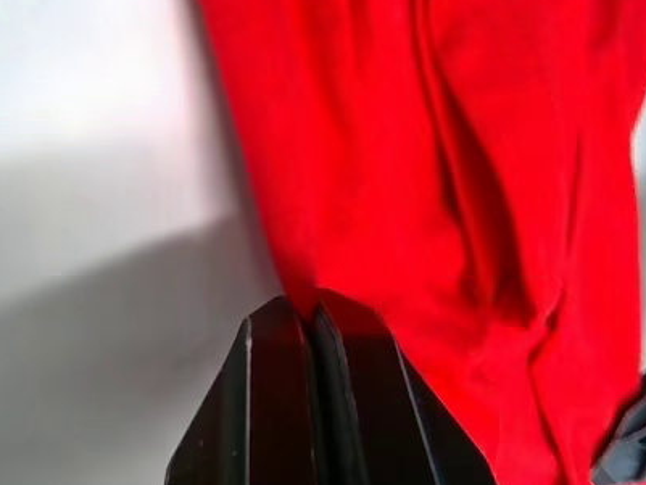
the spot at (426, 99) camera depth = 13.3 cm
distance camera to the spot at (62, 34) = 7.5 cm
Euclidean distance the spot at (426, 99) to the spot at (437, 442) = 8.4 cm
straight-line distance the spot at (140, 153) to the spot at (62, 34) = 1.8 cm
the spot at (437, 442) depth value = 6.7 cm
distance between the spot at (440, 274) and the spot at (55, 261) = 8.8 cm
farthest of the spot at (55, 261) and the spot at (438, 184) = The spot at (438, 184)
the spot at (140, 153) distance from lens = 8.6 cm
